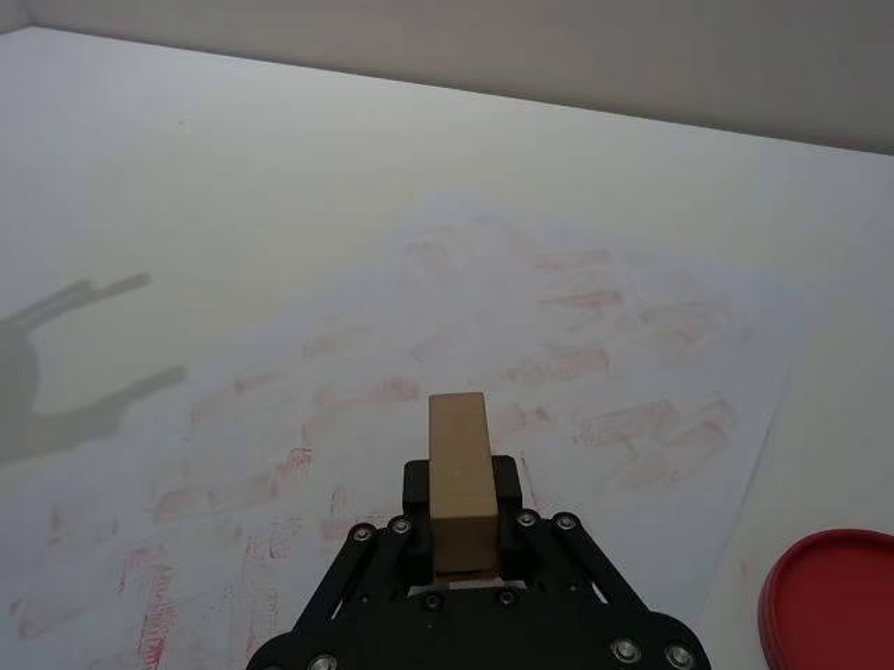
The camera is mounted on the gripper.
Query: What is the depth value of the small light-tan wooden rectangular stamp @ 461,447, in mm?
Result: 162 millimetres
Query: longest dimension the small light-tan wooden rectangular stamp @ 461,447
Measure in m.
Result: 0.054 metres
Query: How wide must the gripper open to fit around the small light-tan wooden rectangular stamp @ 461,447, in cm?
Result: 1.9 centimetres
